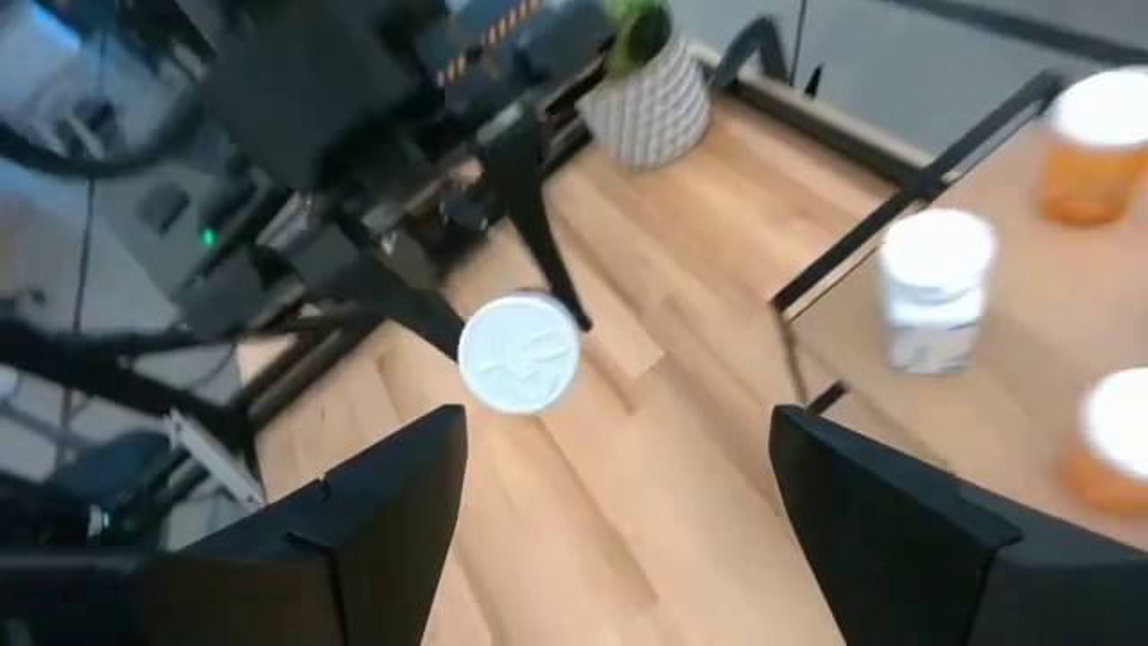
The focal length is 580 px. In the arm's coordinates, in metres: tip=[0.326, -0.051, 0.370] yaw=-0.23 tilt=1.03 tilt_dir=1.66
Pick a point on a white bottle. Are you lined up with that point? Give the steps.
White bottle: pixel (939, 244)
Where the gripper would land if lowered vertically: (842, 636)
Offset right in the image: about 0.094 m
Offset up in the image: about 0.126 m
Image right, in the arm's axes = (cos(yaw), sin(yaw)) = (cos(-0.23), sin(-0.23)) = (0.974, -0.228)
Image up, in the arm's axes = (-sin(yaw), cos(yaw)) = (0.228, 0.974)
Move = offset right * image right + offset up * image up = 0.094 * (0.974, -0.228) + 0.126 * (0.228, 0.974) = (0.120, 0.101) m
New position = tip + move = (0.326, -0.051) + (0.120, 0.101) = (0.446, 0.050) m
Distance to move = sqrt(0.120^2 + 0.101^2) = 0.157 m
Lined up (within 0.02 m)? 0.157 >= 0.02, so no
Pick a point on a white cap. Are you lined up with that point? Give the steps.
White cap: pixel (521, 347)
Where the gripper would land if lowered vertically: (842, 636)
Offset right in the image: about -0.047 m
Offset up in the image: about 0.051 m
Image right, in the arm's axes = (cos(yaw), sin(yaw)) = (cos(-0.23), sin(-0.23)) = (0.974, -0.228)
Image up, in the arm's axes = (-sin(yaw), cos(yaw)) = (0.228, 0.974)
Move = offset right * image right + offset up * image up = -0.047 * (0.974, -0.228) + 0.051 * (0.228, 0.974) = (-0.034, 0.060) m
New position = tip + move = (0.326, -0.051) + (-0.034, 0.060) = (0.292, 0.009) m
Distance to move = sqrt((-0.034)^2 + 0.060^2) = 0.069 m
Lined up (within 0.02 m)? 0.069 >= 0.02, so no
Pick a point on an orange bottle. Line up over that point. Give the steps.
Orange bottle: pixel (1098, 115)
Where the gripper would land if lowered vertically: (842, 636)
Offset right in the image: about 0.178 m
Offset up in the image: about 0.186 m
Image right, in the arm's axes = (cos(yaw), sin(yaw)) = (cos(-0.23), sin(-0.23)) = (0.974, -0.228)
Image up, in the arm's axes = (-sin(yaw), cos(yaw)) = (0.228, 0.974)
Move = offset right * image right + offset up * image up = 0.178 * (0.974, -0.228) + 0.186 * (0.228, 0.974) = (0.216, 0.141) m
New position = tip + move = (0.326, -0.051) + (0.216, 0.141) = (0.542, 0.090) m
Distance to move = sqrt(0.216^2 + 0.141^2) = 0.258 m
Lined up before the move (within 0.02 m)? 0.258 >= 0.02, so no
